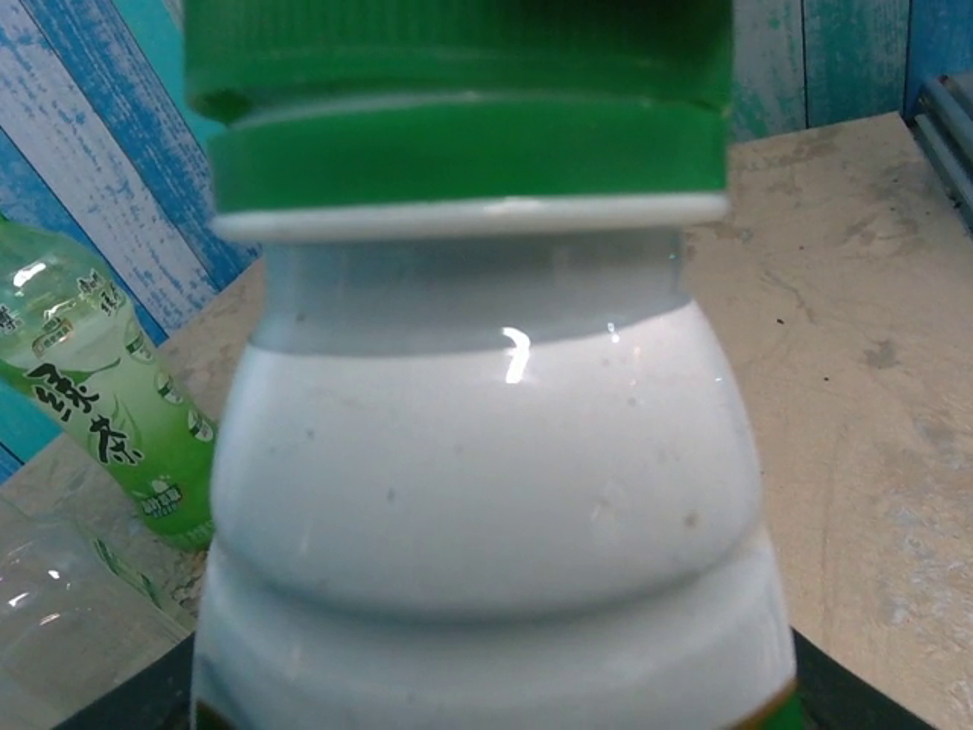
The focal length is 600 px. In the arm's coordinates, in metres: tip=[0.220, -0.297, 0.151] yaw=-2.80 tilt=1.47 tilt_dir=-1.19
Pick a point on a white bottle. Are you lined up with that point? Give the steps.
White bottle: pixel (488, 504)
Where the gripper would land if lowered straight down: (493, 571)
Gap right in the image ~ 0.013 m
Gap up in the image ~ -0.021 m (measured in the arm's xy plane; from this camera angle, the point appears above the landing spot)
Image right, in the arm's axes = (cos(yaw), sin(yaw)) = (cos(-2.80), sin(-2.80)) = (-0.942, -0.335)
Image up, in the arm's axes = (-sin(yaw), cos(yaw)) = (0.335, -0.942)
Move = gap right * image right + gap up * image up = 0.013 * (-0.942, -0.335) + (-0.021) * (0.335, -0.942) = (-0.019, 0.015) m
Target = tip + move = (0.220, -0.297) + (-0.019, 0.015) = (0.201, -0.282) m
Distance to move = sqrt((-0.019)**2 + 0.015**2) = 0.024 m
Lined up (within 0.02 m)? 0.024 >= 0.02, so no
